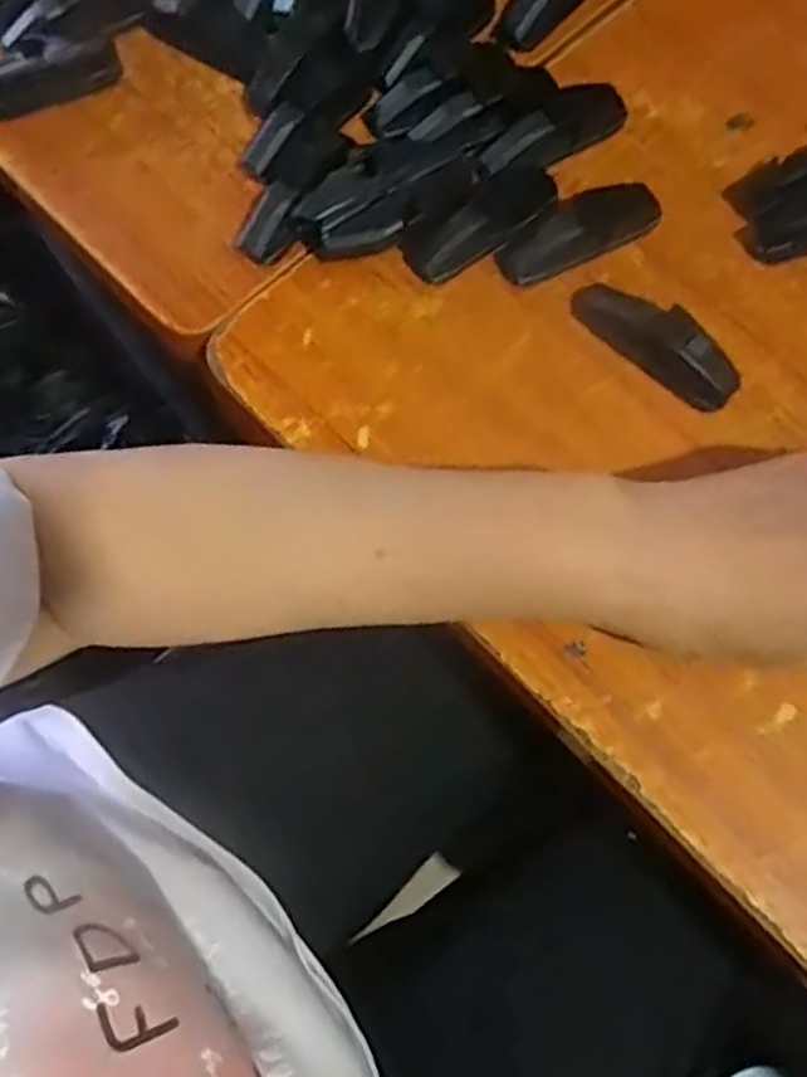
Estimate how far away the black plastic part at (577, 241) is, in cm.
38.2
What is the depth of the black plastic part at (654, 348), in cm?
36.2
